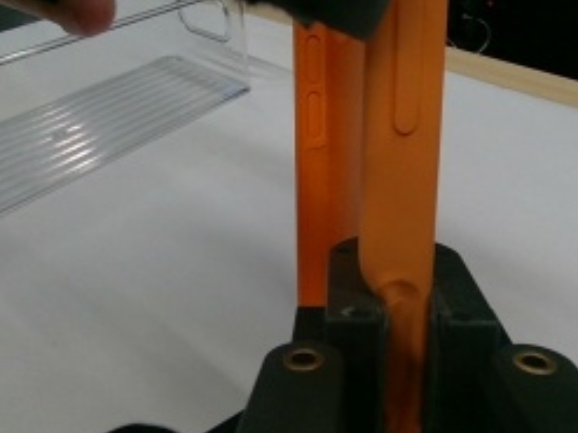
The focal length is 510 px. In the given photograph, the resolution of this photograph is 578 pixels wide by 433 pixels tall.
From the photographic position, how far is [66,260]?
252 millimetres

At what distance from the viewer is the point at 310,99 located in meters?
0.118

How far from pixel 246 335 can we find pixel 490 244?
12.4cm

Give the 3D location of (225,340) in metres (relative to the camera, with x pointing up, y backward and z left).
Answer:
(-0.051, -0.208, 0.025)

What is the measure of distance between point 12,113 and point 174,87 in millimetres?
106

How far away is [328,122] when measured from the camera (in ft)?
0.383

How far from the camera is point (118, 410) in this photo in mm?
188

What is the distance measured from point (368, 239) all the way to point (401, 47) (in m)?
0.028

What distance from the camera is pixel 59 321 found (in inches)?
8.79

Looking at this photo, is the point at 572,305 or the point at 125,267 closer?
the point at 572,305

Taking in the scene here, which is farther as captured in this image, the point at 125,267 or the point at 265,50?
the point at 265,50

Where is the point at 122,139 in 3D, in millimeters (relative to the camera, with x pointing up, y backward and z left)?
(48, -335, 103)

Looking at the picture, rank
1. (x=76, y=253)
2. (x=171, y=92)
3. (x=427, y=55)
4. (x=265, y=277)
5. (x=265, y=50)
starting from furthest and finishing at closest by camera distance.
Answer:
(x=265, y=50) → (x=171, y=92) → (x=76, y=253) → (x=265, y=277) → (x=427, y=55)

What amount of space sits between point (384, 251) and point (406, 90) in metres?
0.024

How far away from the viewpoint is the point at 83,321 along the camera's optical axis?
0.222 meters

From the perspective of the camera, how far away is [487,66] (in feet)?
1.474

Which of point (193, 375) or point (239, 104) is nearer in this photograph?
point (193, 375)

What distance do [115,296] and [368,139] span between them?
7.39 inches

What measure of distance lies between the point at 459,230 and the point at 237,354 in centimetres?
12.5

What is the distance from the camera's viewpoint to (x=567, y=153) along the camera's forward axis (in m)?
0.297

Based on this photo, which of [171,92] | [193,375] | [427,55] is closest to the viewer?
[427,55]

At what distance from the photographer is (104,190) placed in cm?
29.5

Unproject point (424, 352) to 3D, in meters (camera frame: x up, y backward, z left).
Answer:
(-0.021, -0.078, -0.022)
